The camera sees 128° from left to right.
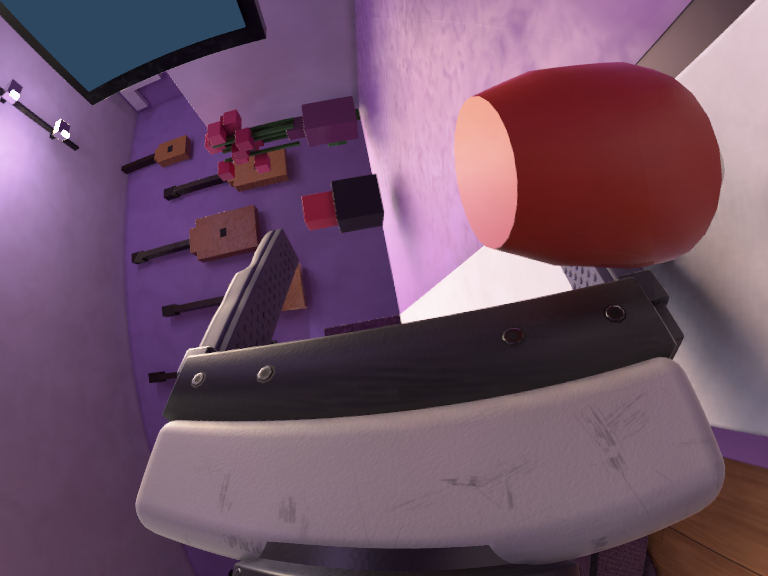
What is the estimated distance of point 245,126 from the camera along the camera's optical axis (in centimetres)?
147.5

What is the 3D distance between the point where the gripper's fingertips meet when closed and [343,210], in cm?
78.8

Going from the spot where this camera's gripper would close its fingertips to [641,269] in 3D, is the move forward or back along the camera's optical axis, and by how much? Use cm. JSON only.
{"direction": "back", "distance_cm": 7.5}

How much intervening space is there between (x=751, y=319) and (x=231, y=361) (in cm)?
13.1

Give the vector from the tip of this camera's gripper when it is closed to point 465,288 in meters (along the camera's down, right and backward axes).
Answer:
(0.032, 0.066, -0.161)

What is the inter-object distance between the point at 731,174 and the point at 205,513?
0.443ft

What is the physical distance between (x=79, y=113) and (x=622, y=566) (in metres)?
6.124

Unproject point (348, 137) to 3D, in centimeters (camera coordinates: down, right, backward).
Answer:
(-65.4, -15.4, -139.1)

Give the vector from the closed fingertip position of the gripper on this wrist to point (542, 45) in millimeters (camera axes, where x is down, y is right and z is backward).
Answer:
(-117, 89, -9)

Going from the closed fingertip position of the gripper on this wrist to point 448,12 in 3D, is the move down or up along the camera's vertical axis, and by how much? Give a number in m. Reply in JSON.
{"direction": "up", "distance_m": 0.251}

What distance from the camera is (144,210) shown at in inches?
148.49

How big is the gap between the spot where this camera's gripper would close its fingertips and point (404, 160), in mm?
593

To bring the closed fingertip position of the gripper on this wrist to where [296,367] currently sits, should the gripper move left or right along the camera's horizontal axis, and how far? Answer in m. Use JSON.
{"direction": "left", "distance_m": 0.027}

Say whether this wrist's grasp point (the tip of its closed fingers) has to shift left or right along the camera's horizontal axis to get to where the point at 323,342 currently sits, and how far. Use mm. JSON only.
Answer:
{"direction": "left", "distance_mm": 21}

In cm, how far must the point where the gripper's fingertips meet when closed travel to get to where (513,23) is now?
17.4

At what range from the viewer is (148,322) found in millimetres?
3572

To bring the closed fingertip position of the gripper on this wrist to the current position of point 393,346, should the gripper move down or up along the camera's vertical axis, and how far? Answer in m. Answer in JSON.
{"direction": "down", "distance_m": 0.043}

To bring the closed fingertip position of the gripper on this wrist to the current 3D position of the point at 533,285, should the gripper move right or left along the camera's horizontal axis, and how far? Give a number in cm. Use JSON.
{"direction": "right", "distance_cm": 7.4}

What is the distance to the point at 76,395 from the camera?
2374mm

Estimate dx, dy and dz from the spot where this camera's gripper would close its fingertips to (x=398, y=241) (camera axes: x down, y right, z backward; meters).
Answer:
(-0.112, 0.036, -0.905)
